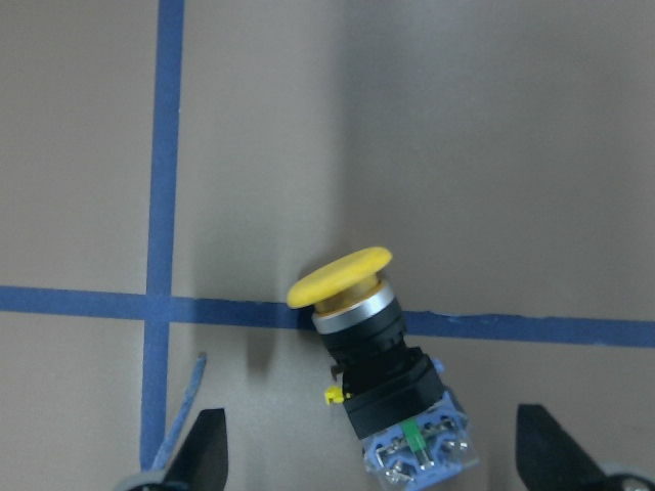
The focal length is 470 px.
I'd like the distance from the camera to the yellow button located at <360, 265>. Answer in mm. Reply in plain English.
Maybe 155 mm.
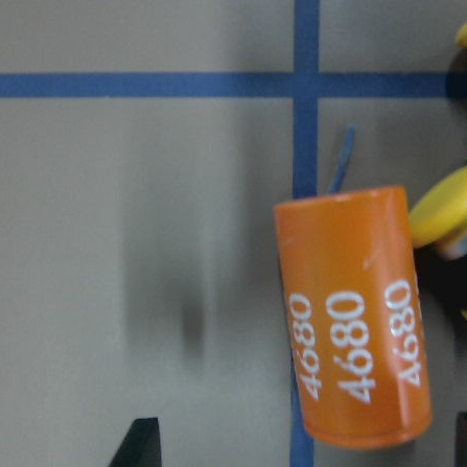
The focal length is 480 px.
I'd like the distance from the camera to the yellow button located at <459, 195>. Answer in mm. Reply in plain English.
Maybe 162 mm.
